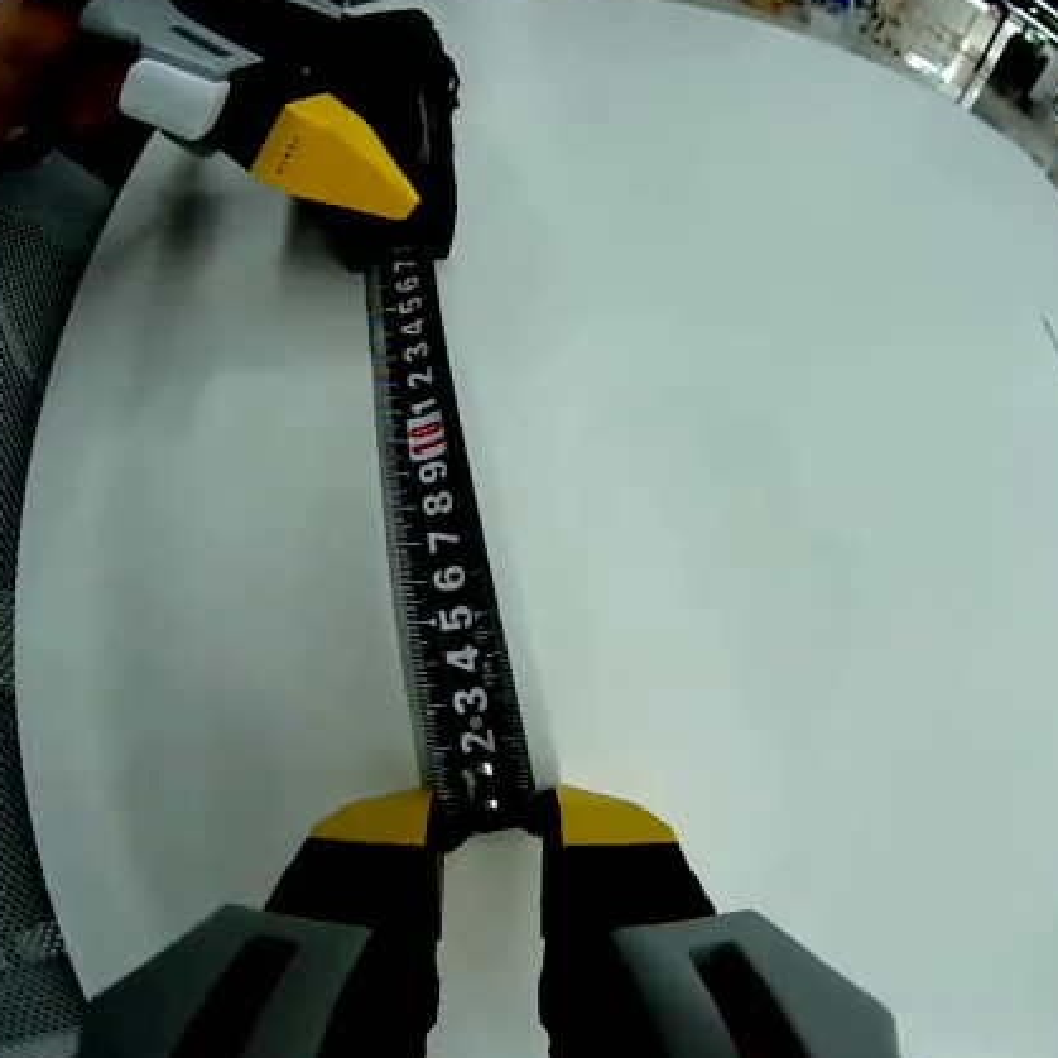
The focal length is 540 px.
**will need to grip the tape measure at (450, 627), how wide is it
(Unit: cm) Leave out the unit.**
2.2

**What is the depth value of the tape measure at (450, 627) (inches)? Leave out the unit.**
4.7

